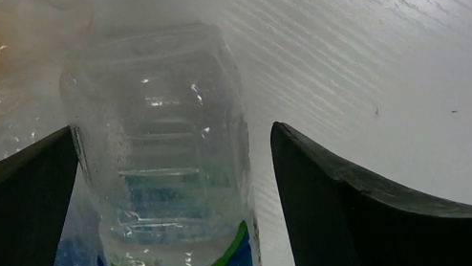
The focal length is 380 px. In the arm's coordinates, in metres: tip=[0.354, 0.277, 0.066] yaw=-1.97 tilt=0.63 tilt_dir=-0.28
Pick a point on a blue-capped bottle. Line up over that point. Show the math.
Blue-capped bottle: at (151, 99)
Spot straight below the gripper: (174, 132)
Error right in the image ≈ -0.008 m
Error up in the image ≈ 0.014 m
Image right, in the arm's axes = (cos(yaw), sin(yaw)) = (cos(-1.97), sin(-1.97)) = (-0.389, -0.921)
Image up, in the arm's axes = (-sin(yaw), cos(yaw)) = (0.921, -0.389)
Move = error right × image right + error up × image up = -0.008 × (-0.389, -0.921) + 0.014 × (0.921, -0.389) = (0.016, 0.002) m
Target = tip + move = (0.354, 0.277) + (0.016, 0.002) = (0.370, 0.279) m
Length of the move = √(0.016² + 0.002²) = 0.016 m
Lined up before the move (within 0.02 m)? 0.016 < 0.02, so yes
